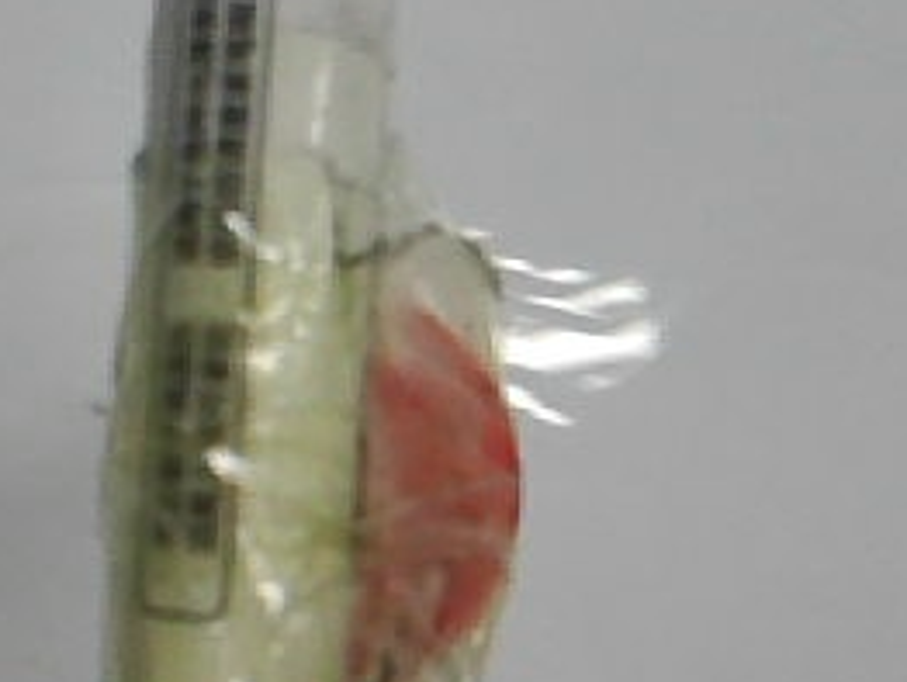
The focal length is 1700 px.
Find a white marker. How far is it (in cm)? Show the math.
Position in the image: (237, 448)
Edge pixels: (111, 497), (353, 515)
Span in the image = sqrt((353 - 111)^2 + (515 - 497)^2) = 243 px
Actual span ≈ 1.4 cm
Depth = focal length * actual span / span in the image = 1700 * 1.4 / 243 = 9.8 cm
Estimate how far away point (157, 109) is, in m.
0.104
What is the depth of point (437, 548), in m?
0.109
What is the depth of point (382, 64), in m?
0.106
